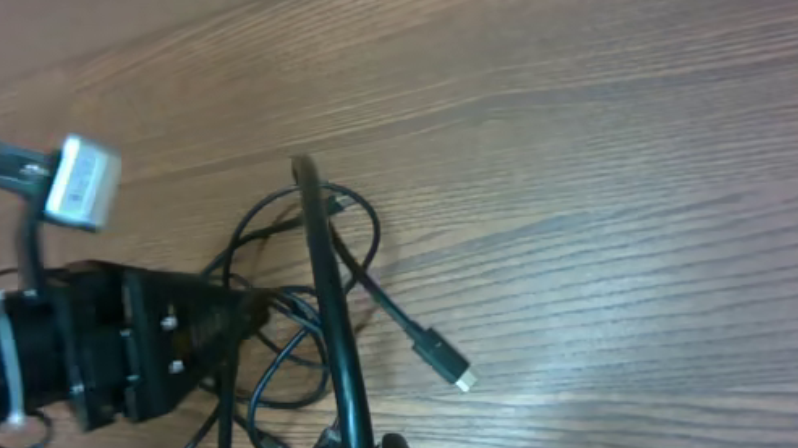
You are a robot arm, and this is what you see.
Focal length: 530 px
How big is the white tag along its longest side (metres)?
Around 0.040 metres.
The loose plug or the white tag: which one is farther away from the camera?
The loose plug.
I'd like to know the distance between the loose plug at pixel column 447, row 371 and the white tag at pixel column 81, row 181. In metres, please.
Around 0.251 metres.
